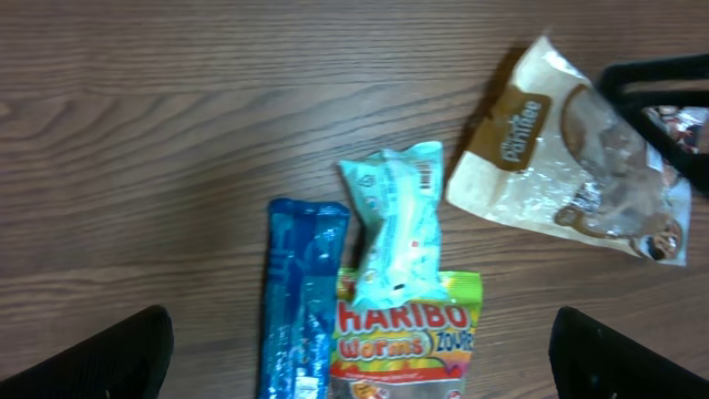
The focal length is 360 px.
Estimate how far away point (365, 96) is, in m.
0.29
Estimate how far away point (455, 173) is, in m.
0.29
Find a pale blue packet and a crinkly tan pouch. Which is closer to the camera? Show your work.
Pale blue packet: pixel (394, 178), depth ≈ 26.2 cm
Crinkly tan pouch: pixel (559, 175), depth ≈ 30.5 cm
Compare the depths: 26.2 < 30.5
Closer to the camera: pale blue packet
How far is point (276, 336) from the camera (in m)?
0.27
